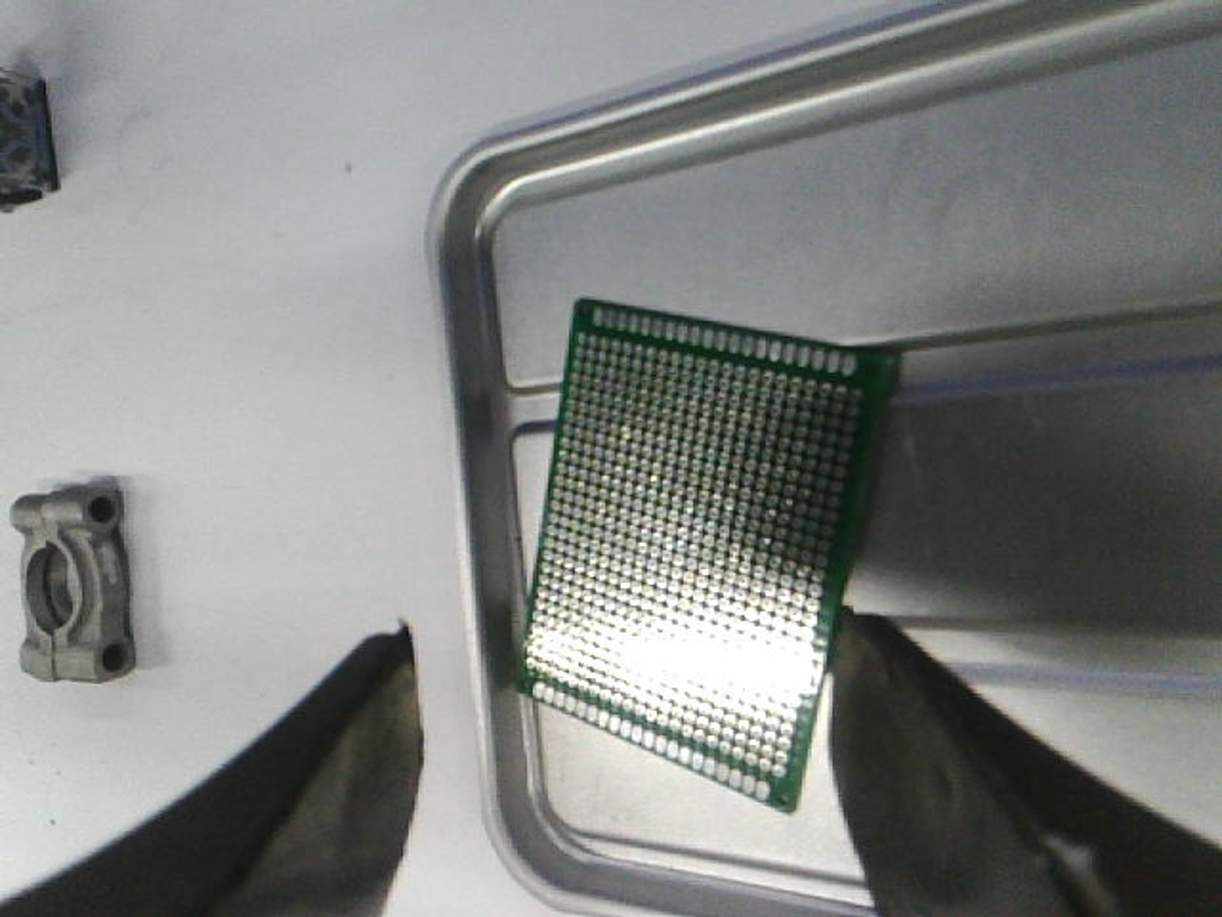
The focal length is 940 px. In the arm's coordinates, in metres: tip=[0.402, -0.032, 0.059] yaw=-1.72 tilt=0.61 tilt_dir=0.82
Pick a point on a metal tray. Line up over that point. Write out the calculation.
Metal tray: pixel (978, 190)
Going straight down, the gripper lands at: (778, 613)
Offset right in the picture ≈ 0.033 m
Offset up in the picture ≈ 0.067 m
Picture right, in the arm's axes = (cos(yaw), sin(yaw)) = (cos(-1.72), sin(-1.72)) = (-0.149, -0.989)
Picture up, in the arm's axes = (-sin(yaw), cos(yaw)) = (0.989, -0.149)
Move = offset right × picture right + offset up × picture up = 0.033 × (-0.149, -0.989) + 0.067 × (0.989, -0.149) = (0.061, -0.043) m
Goal = tip + move = (0.402, -0.032) + (0.061, -0.043) = (0.463, -0.075) m
Length of the move = √(0.061² + (-0.043)²) = 0.075 m
Lined up already (within 0.02 m)? 0.075 ≥ 0.02, so no
